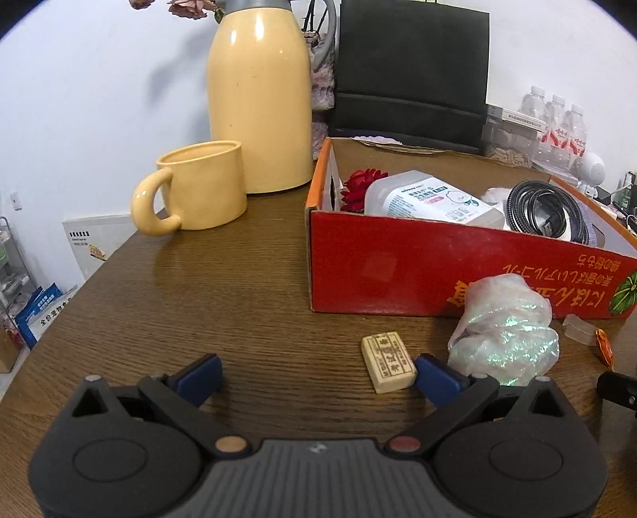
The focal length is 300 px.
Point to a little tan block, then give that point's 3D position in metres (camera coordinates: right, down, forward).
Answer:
(388, 361), at (0.036, 0.038, 0.146)

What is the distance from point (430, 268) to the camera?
0.157 meters

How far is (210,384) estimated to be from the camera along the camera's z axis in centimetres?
12.5

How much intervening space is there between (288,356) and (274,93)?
292 millimetres

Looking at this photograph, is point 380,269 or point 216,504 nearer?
point 216,504

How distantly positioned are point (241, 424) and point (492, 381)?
112 mm

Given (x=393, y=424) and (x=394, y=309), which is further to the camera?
(x=394, y=309)

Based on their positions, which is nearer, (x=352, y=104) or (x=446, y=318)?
(x=446, y=318)

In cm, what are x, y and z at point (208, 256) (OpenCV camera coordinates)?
(-9.8, -2.7, 24.6)

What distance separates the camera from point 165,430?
0.059 meters

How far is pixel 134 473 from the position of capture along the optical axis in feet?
0.139

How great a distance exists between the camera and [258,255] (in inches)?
9.68

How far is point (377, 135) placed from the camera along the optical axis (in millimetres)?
440

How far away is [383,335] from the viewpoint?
0.160m

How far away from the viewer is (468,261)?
151mm

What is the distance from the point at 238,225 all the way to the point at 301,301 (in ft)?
0.444

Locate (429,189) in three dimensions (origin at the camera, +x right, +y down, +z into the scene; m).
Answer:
(0.075, -0.067, 0.185)

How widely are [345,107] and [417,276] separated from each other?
388 mm
